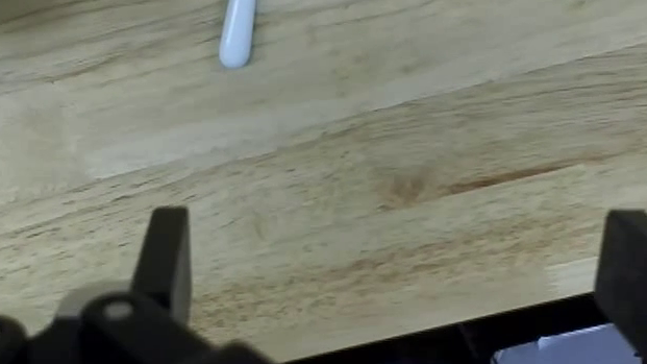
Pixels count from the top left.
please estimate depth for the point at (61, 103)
It's about 34.0 cm away.
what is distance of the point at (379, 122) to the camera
Close to 35.8 cm.
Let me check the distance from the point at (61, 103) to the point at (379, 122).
Roughly 14.7 cm in a straight line.
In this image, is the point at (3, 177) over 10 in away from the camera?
Yes
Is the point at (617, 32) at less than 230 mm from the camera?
No
